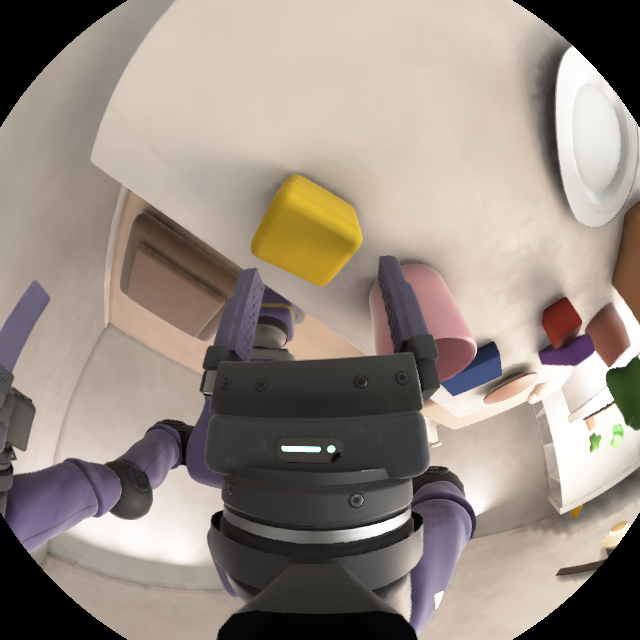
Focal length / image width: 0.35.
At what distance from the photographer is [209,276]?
4.003 feet

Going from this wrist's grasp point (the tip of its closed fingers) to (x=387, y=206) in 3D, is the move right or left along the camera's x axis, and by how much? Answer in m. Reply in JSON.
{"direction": "right", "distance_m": 0.056}

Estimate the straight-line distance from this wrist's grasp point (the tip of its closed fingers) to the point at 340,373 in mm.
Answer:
74

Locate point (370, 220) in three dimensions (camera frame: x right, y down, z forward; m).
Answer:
(0.042, -0.083, 0.172)

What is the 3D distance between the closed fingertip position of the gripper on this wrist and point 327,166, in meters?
0.086

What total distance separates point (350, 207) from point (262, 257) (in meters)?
0.074

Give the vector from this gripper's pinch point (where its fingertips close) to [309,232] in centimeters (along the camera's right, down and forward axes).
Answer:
(-0.5, -2.1, -0.7)

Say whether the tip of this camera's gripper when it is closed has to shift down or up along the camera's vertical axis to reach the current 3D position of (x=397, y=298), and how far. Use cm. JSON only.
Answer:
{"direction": "down", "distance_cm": 1.8}

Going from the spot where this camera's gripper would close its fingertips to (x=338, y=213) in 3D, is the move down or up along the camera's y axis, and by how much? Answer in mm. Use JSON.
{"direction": "up", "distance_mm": 36}

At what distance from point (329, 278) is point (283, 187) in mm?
66

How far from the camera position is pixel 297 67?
0.259 feet

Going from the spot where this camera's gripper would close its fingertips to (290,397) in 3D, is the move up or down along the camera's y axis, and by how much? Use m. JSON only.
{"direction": "down", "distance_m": 0.052}

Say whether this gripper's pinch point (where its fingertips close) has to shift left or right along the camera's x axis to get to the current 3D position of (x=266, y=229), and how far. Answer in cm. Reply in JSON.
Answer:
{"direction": "left", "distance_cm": 3.0}

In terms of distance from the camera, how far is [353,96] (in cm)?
9.6

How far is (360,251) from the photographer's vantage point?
196mm

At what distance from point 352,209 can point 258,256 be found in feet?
0.250

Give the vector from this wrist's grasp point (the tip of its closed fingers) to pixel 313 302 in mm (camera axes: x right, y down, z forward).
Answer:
(-6, 9, 119)

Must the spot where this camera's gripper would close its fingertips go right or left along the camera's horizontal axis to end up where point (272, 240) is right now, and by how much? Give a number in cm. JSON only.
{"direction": "left", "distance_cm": 2.7}

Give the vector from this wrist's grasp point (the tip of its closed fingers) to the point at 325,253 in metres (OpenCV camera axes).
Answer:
(0.004, -0.012, 0.004)

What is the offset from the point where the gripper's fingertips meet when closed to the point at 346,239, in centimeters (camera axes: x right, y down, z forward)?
(1.6, -1.8, -0.4)
